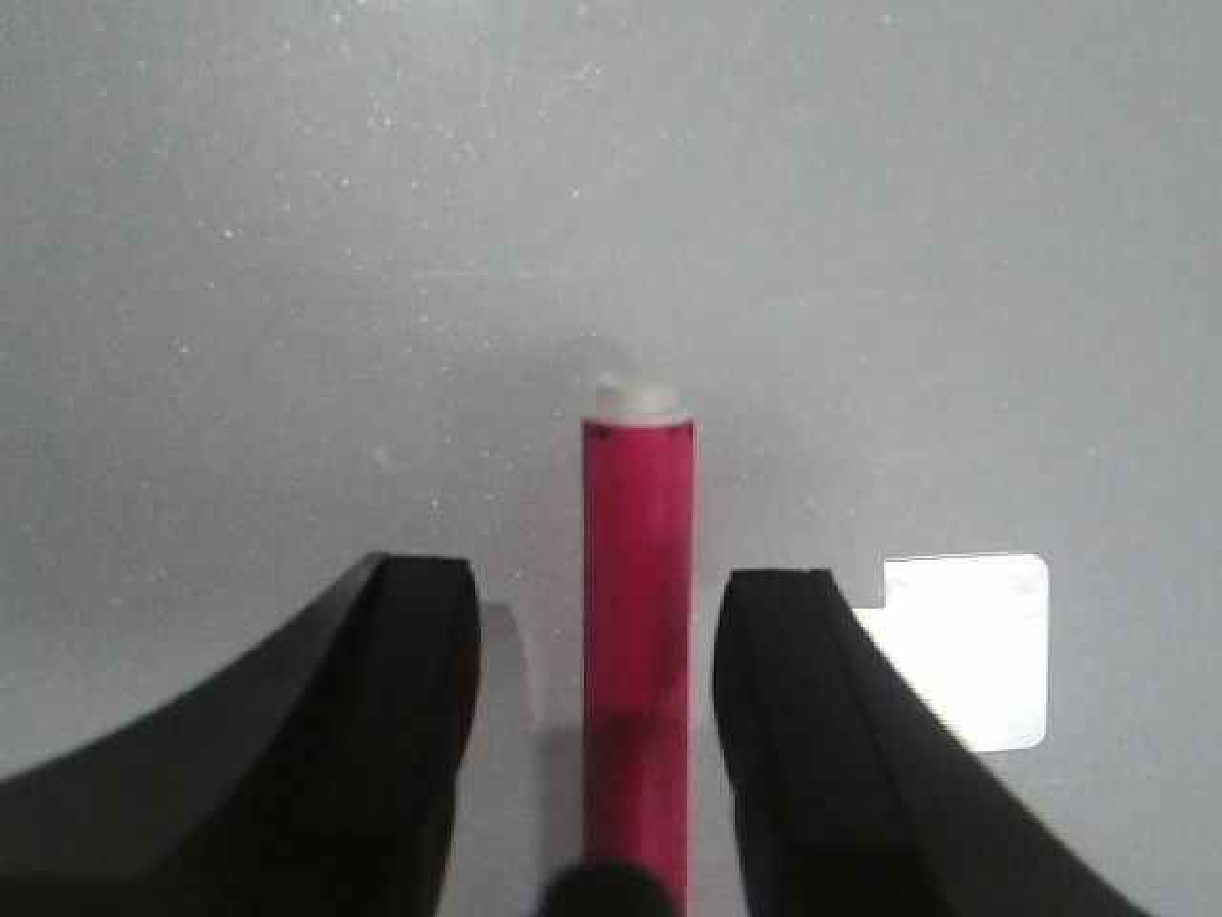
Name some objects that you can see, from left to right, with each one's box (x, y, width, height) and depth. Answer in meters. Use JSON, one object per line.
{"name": "red marker", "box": [584, 380, 109, 535], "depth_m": 0.124}
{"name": "white sticker", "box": [855, 554, 195, 197], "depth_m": 0.144}

